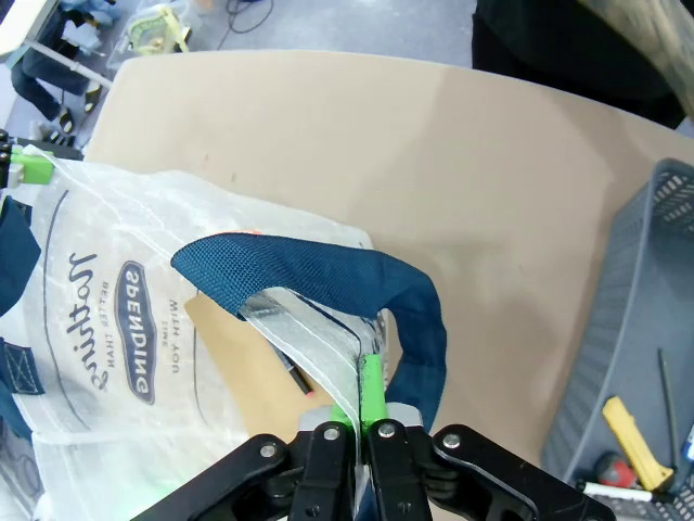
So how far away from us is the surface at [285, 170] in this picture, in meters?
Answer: 0.416 m
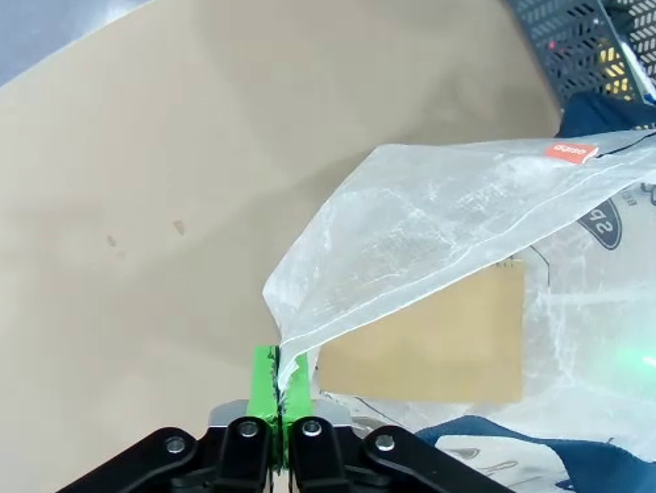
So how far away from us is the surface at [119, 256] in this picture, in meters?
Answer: 0.369 m
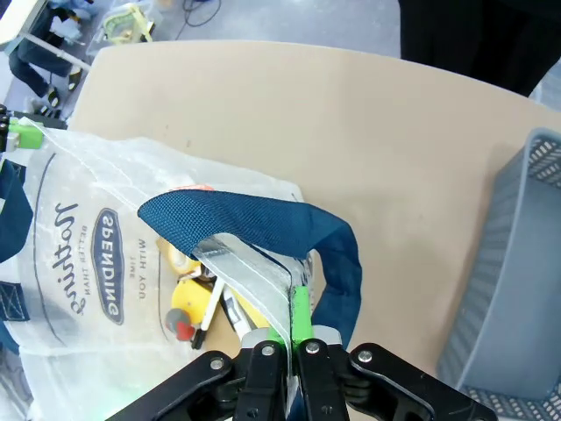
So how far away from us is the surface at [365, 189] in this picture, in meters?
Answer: 0.354 m
